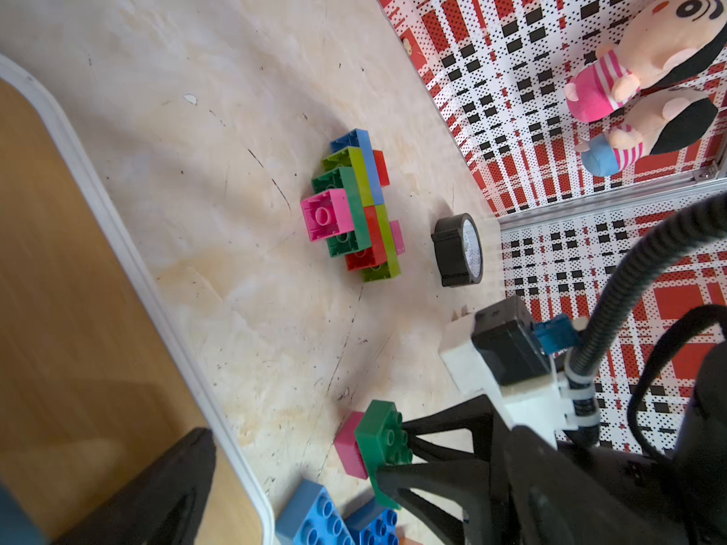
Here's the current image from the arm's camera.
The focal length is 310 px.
[request] Tell me: the spot at pixel <470, 43> or the spot at pixel <359, 355>, which is nearer the camera?
[reply] spot at pixel <359, 355>
[request] the depth at the spot at pixel <393, 314> (cm)?
[reply] 33.7
[request] I'd like the distance from the camera to the pink brick at <348, 451>. (in cm)
[reply] 23.1
